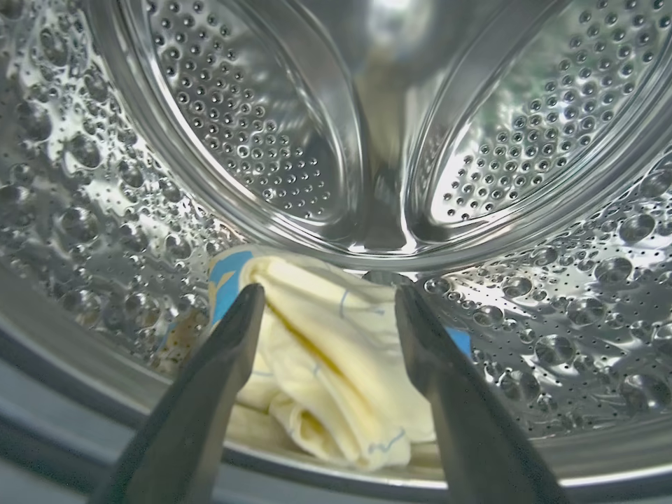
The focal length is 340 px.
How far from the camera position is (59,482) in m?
0.103

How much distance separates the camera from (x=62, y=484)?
10.3 centimetres

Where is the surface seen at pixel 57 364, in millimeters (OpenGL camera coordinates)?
(-102, -41, -120)

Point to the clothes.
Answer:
(329,364)

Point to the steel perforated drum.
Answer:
[651, 280]

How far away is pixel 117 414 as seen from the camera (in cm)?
12.8

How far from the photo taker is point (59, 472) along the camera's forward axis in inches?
4.11

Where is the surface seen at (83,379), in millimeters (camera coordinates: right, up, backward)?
(-95, -49, -125)

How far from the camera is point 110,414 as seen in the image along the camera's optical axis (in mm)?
126

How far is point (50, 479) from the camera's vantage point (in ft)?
0.333

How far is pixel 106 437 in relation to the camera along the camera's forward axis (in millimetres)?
121

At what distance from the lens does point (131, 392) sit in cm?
13.5
